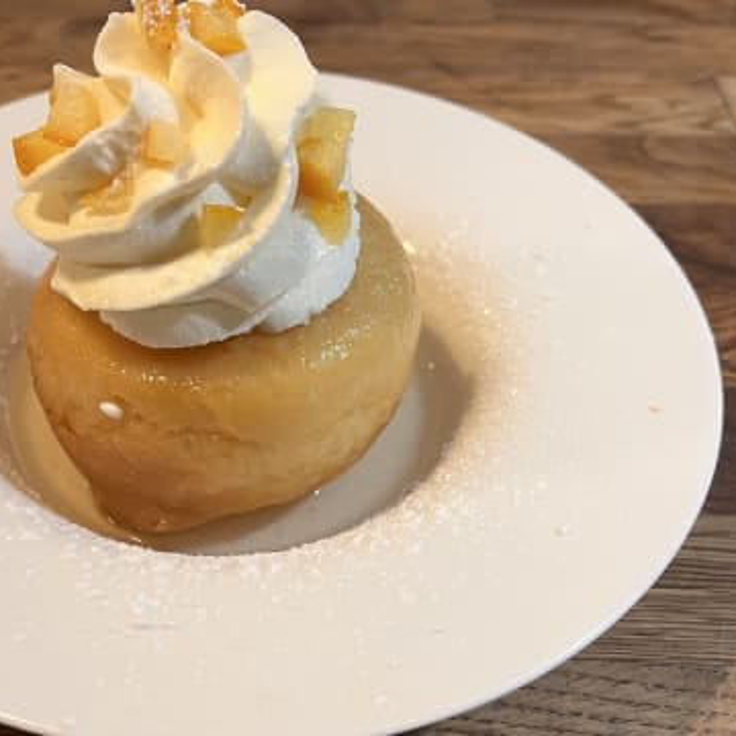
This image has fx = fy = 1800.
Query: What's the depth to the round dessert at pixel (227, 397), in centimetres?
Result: 33.9 cm
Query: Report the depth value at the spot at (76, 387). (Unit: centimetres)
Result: 35.0 cm
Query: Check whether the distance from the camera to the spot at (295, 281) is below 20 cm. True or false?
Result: False
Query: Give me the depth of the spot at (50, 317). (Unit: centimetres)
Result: 35.8 cm
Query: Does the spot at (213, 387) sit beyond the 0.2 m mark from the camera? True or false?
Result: True
